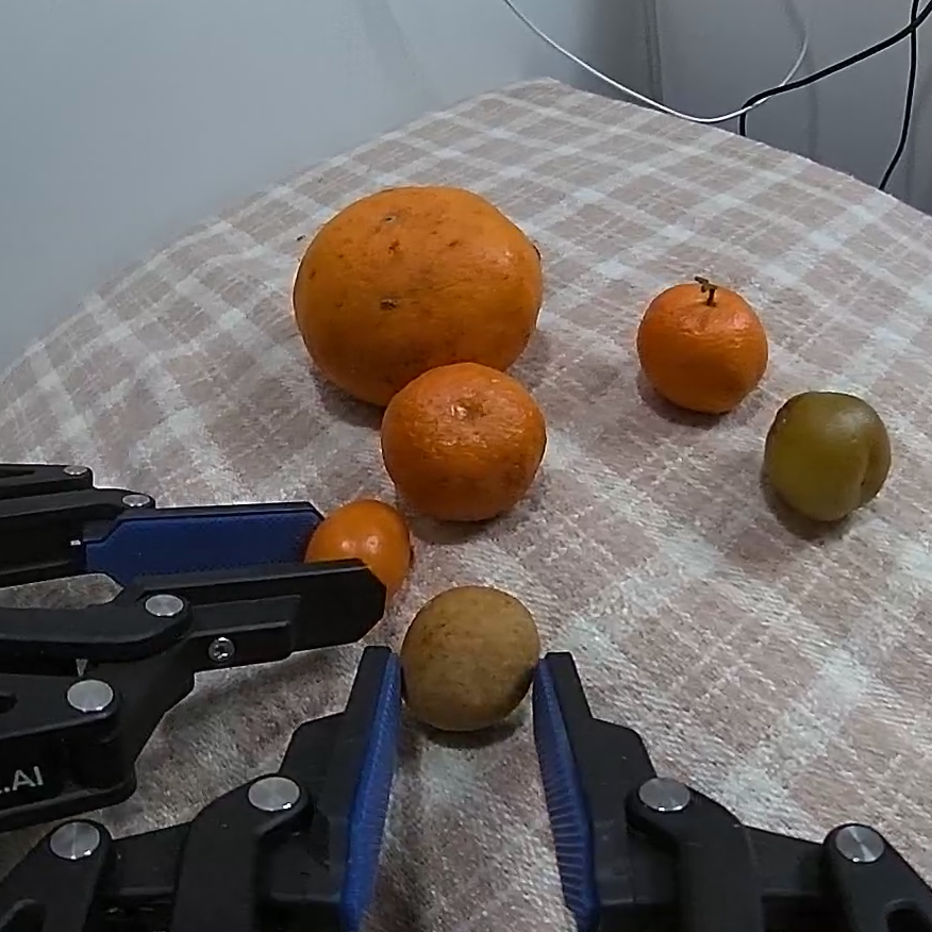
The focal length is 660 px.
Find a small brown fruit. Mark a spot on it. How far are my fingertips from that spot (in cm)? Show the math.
Where the fingertips would meet: pixel (464, 686), depth ≈ 12.9 cm
Small brown fruit: pixel (473, 647), depth ≈ 12.0 cm
Ahead = object depth − fingertip depth = 12.0 − 12.9 = -0.9 cm
Right of the fingertips ≈ 0.2 cm
Down from the fingertips ≈ -1.0 cm
Distance = √(ahead² + right² + down²) = √((-0.9)² + 0.2² + (-1.0)²) = 1.4 cm
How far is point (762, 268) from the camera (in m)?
0.214
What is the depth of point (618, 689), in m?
0.131
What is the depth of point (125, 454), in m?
0.205
